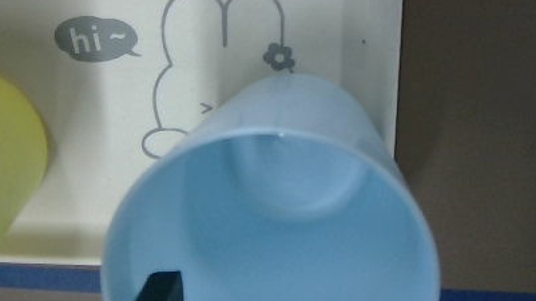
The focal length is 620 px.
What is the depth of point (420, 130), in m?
0.22
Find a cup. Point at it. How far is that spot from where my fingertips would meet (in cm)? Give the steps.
Where the fingertips would meet: at (377, 283), depth ~ 16.0 cm
Cup: at (282, 212), depth ~ 22.3 cm
Forward = object depth - fingertip depth = 22.3 - 16.0 = 6.3 cm
Right of the fingertips ~ -2.9 cm
Down from the fingertips ~ -0.3 cm
Straight-line distance = sqrt(forward**2 + right**2 + down**2) = sqrt(6.3**2 + (-2.9)**2 + (-0.3)**2) = 6.9 cm
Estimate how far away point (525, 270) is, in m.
0.24
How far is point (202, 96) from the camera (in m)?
0.22
